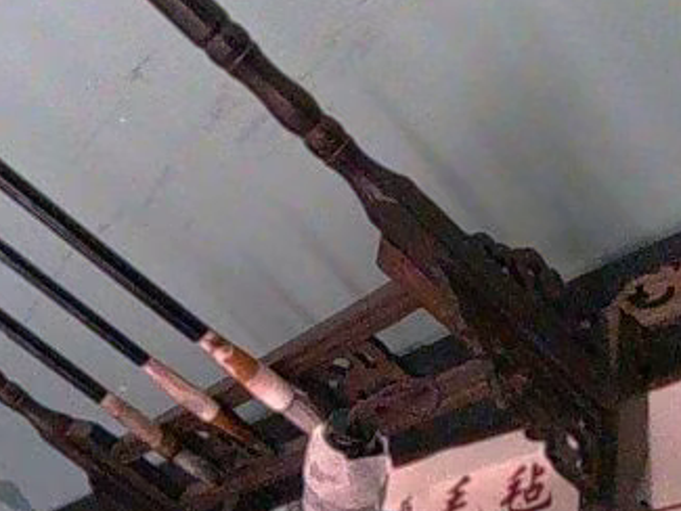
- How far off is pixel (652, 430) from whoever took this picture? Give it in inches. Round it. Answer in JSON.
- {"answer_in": 12}
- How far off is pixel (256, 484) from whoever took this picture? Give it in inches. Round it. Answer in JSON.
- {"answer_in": 15}
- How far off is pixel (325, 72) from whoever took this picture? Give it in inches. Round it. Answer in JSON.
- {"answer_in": 15}
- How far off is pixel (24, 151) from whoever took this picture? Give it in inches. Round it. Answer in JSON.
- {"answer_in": 19}
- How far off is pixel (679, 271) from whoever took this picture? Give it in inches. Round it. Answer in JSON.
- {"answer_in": 14}
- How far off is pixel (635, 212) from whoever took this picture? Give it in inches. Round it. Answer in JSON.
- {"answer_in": 15}
